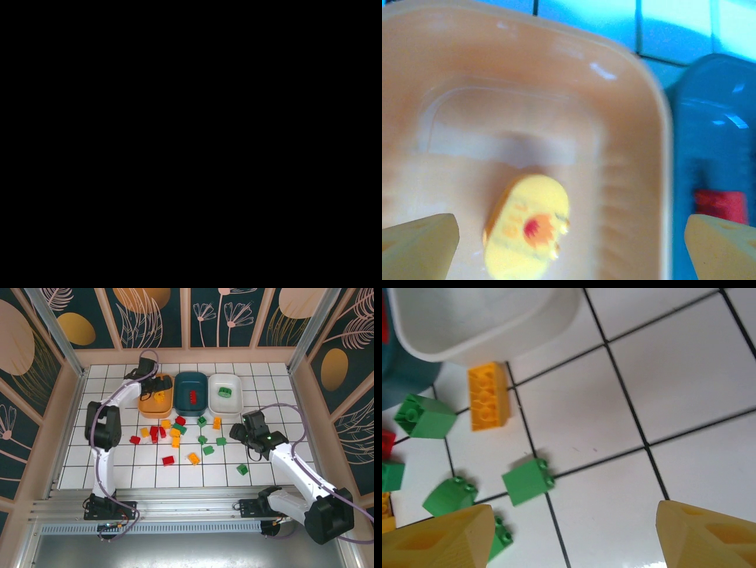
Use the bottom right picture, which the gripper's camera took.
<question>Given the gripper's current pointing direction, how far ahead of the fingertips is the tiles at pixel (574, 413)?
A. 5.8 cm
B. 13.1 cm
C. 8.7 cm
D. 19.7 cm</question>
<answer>B.</answer>
